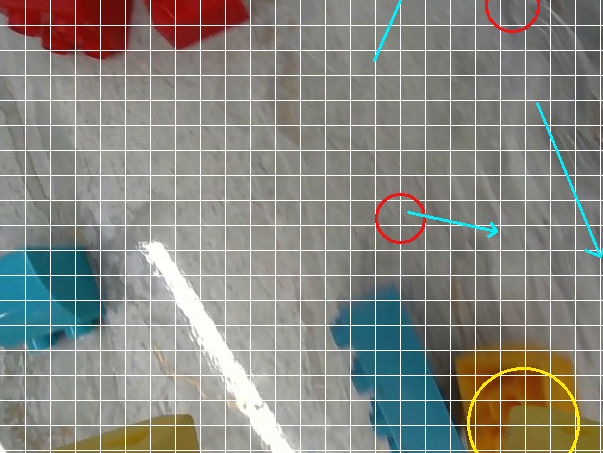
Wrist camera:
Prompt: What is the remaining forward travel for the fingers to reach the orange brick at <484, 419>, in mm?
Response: 48 millimeters

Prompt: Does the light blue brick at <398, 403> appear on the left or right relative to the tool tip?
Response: right

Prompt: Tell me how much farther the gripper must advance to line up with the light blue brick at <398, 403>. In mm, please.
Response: 43 millimeters

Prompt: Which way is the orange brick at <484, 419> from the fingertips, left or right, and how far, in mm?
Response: 45 millimeters to the right

